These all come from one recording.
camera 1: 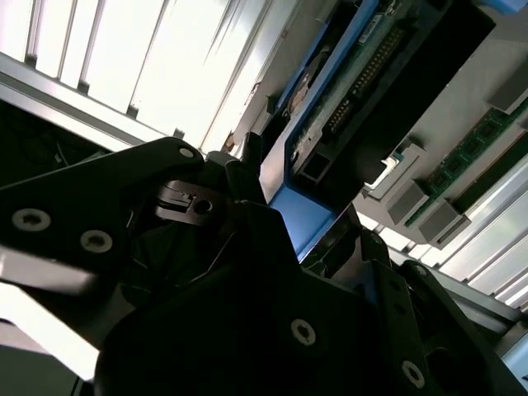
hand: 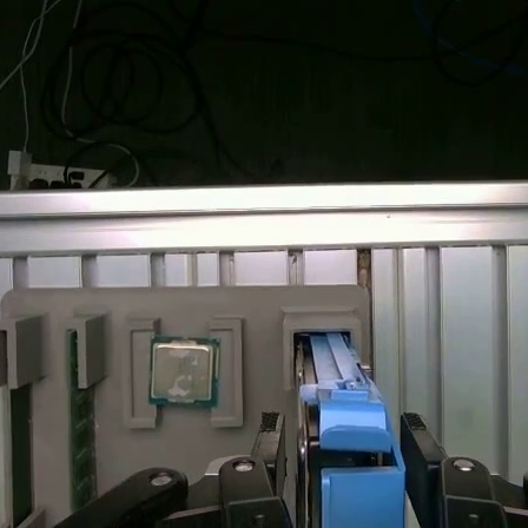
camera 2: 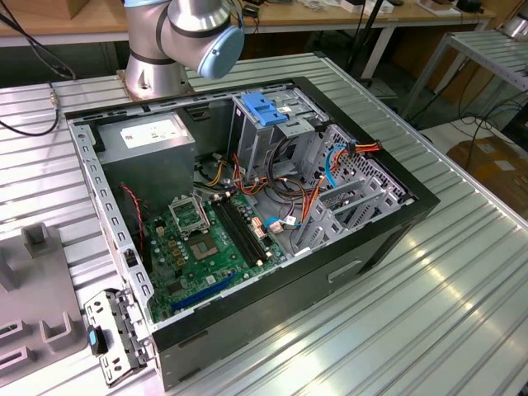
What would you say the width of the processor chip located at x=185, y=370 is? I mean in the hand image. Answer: roughly 36 millimeters
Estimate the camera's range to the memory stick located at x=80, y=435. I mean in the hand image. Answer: roughly 242 millimeters
